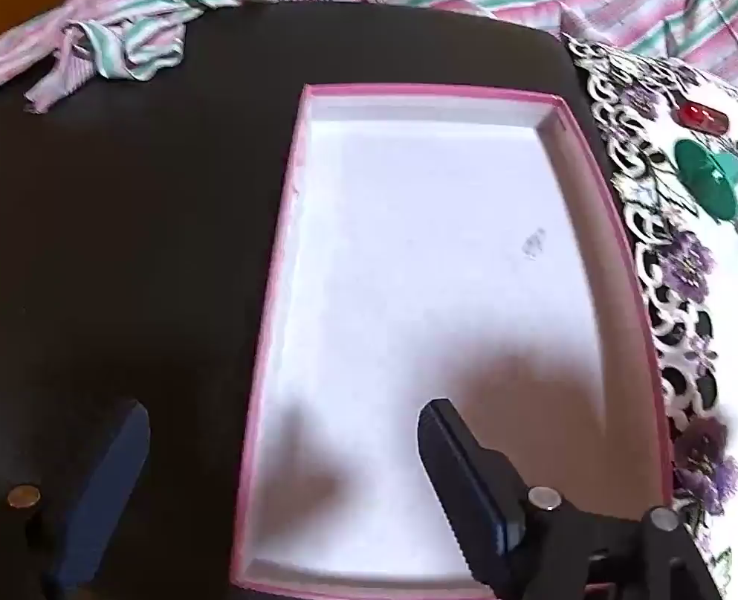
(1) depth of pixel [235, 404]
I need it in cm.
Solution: 22
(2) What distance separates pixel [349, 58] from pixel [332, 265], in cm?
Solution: 23
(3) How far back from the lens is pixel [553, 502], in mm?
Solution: 77
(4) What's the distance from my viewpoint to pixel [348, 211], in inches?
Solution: 11
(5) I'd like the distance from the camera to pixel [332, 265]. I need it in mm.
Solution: 257
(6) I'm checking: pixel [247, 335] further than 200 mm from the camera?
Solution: yes
